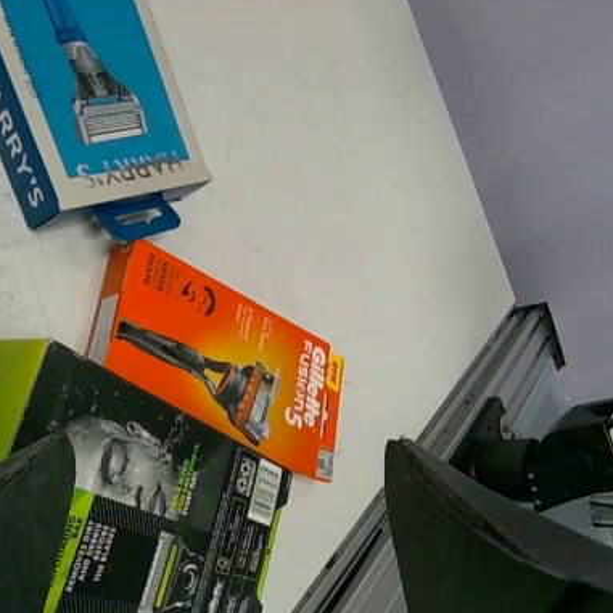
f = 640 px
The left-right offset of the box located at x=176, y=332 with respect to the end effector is four centimetres to the left.
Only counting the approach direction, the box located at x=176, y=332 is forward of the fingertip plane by seventeen centimetres.
